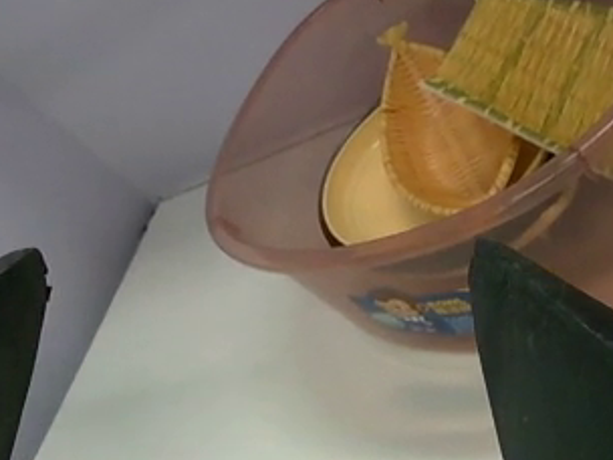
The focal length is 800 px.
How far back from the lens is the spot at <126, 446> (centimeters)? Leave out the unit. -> 78.2
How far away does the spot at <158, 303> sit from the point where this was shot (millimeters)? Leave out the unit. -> 925
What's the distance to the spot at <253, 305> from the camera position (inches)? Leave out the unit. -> 31.1
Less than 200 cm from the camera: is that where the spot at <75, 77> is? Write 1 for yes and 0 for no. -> 1
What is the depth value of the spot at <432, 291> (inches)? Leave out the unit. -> 19.2
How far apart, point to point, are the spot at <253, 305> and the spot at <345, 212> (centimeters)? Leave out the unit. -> 18.8
